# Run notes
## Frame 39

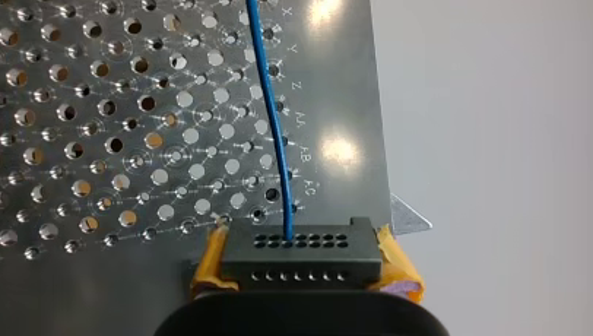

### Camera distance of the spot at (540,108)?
That's 31.3 centimetres.

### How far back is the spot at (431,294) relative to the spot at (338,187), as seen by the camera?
About 4.5 centimetres further away.

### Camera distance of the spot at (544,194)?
Somewhere near 32.1 centimetres.

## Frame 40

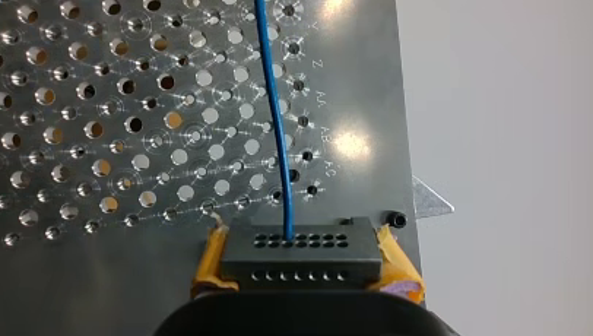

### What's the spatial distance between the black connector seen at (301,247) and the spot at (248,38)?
I'd say 15.6 centimetres.

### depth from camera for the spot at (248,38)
Depth: 23.9 centimetres.

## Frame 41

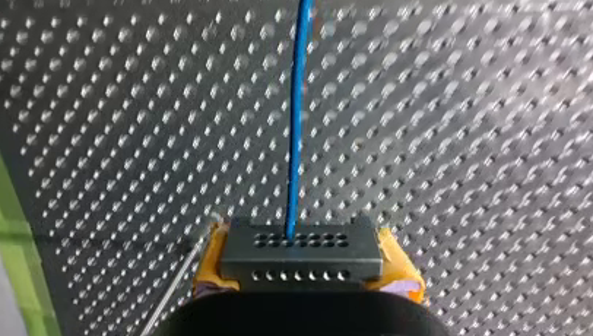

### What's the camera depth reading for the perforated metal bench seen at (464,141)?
About 30.3 centimetres.

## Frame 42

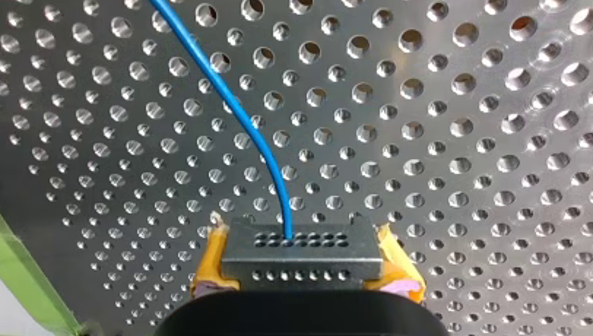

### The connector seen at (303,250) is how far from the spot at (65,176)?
About 19.3 centimetres apart.

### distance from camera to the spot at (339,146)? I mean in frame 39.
Its depth is about 26.1 centimetres.

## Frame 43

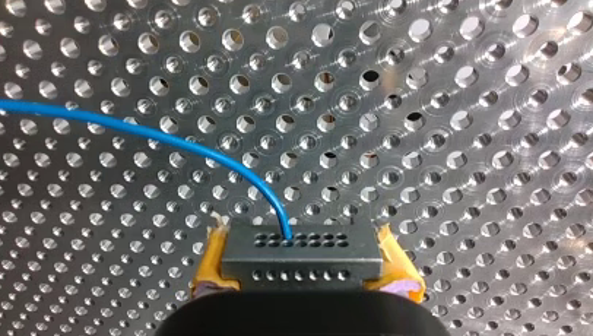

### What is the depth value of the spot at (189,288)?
Approximately 28.1 centimetres.

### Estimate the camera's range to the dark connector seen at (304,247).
Depth: 11.5 centimetres.

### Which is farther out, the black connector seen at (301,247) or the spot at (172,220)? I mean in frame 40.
That's the spot at (172,220).

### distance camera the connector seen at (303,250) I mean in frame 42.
That's 11.4 centimetres.

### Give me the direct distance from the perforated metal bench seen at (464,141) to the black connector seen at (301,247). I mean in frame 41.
They're about 22.2 centimetres apart.

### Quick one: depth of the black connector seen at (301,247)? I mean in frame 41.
Estimated at 11.6 centimetres.

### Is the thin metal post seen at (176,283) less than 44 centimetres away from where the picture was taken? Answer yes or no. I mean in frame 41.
yes

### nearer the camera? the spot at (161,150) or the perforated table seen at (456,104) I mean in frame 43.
The perforated table seen at (456,104).

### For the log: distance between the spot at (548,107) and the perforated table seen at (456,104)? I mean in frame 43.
Roughly 3.8 centimetres.

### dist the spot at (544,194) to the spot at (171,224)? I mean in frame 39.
Roughly 26.1 centimetres.

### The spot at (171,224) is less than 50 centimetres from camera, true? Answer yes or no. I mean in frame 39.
yes

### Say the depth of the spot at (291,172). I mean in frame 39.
Roughly 25.6 centimetres.

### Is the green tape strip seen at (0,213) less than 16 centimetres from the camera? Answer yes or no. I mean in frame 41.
no

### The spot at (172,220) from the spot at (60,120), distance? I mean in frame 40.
Estimated: 7.6 centimetres.

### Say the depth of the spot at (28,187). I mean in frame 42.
Its depth is about 26.3 centimetres.

